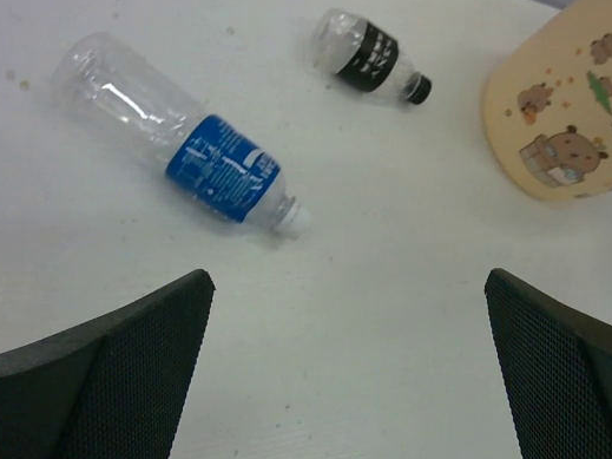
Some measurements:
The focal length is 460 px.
How far away is the bottle located at column 105, row 85 from the hand's fingertips (millimeters)?

~284 mm

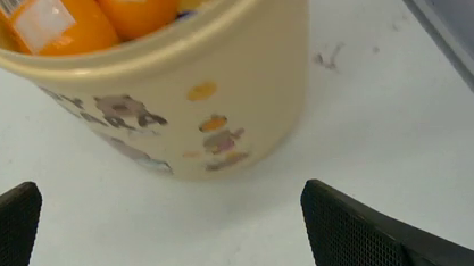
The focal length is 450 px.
How far away is the orange bottle located at column 50, row 15 from the hand's fingertips (millimeters)?

~185 mm

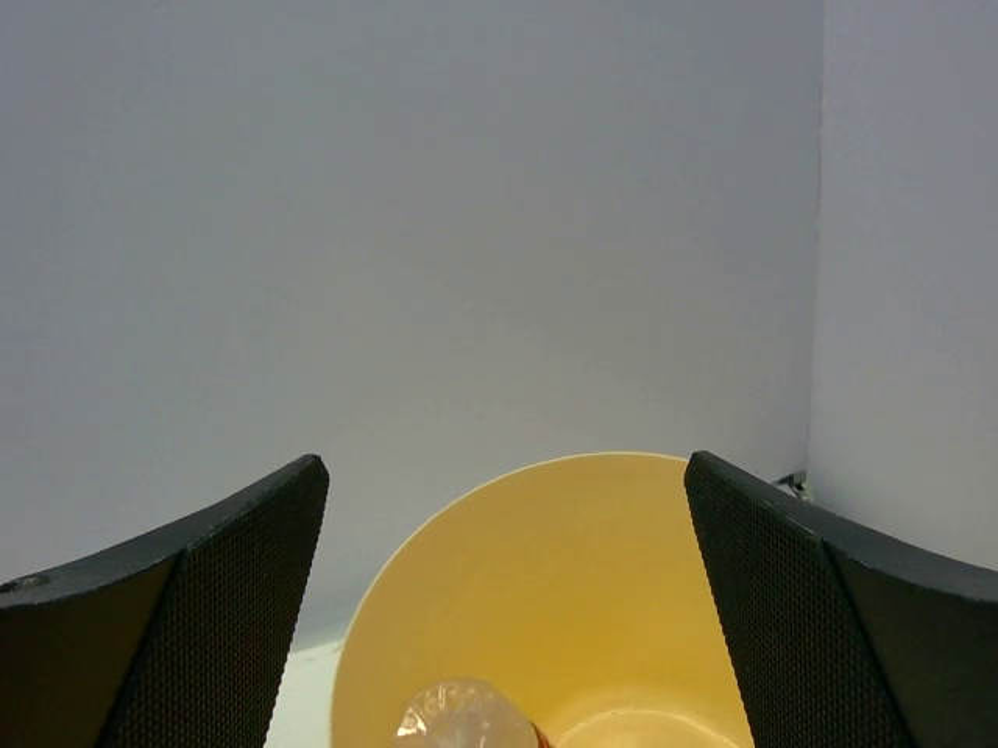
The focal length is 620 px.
How far away is the bottle located at column 445, row 705 from the hand's fingertips (millimeters)?

~202 mm

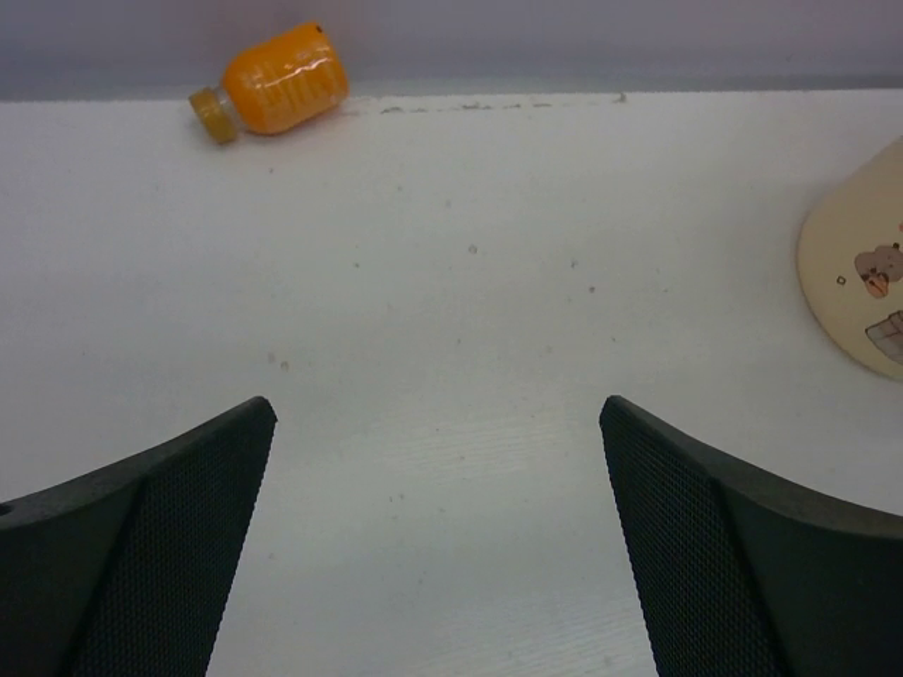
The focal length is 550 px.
How far away is the bottle located at column 289, row 78 from the hand's fingertips (millimeters)?

~375 mm

